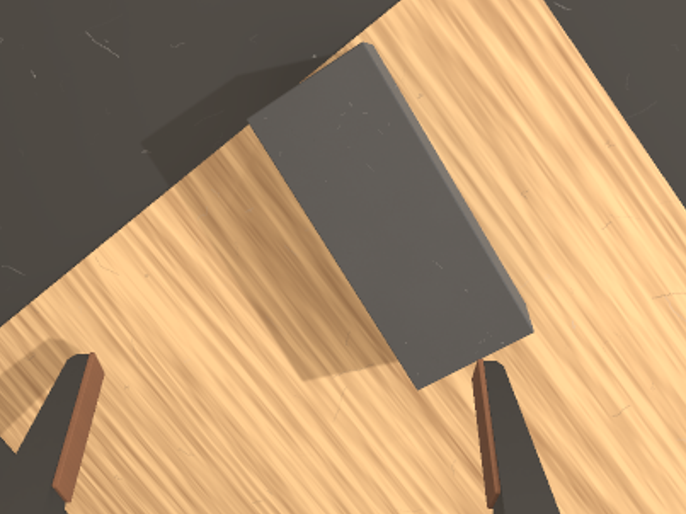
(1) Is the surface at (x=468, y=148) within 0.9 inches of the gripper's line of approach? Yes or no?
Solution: no
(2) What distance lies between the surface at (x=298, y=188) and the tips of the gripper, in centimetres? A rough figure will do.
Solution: 7 centimetres
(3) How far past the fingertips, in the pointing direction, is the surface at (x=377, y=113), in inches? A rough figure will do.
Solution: 3 inches
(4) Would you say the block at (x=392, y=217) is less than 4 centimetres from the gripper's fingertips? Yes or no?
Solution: no
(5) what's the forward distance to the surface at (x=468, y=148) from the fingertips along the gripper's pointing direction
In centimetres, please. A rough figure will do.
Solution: 9 centimetres
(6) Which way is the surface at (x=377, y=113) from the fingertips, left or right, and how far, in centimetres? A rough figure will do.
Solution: right: 2 centimetres
